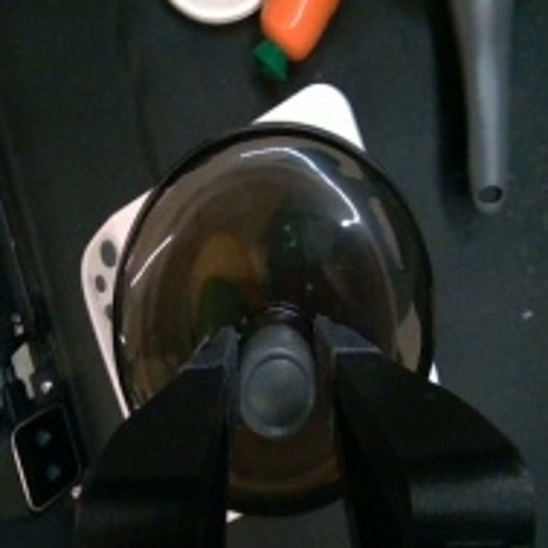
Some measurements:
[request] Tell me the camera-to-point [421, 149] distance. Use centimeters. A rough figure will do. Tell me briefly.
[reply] Looks like 29 cm.
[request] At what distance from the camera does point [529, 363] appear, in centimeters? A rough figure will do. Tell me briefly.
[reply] Somewhere near 29 cm.
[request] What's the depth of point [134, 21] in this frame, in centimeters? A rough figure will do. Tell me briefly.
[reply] Approximately 32 cm.
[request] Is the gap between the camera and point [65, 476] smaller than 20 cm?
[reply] no
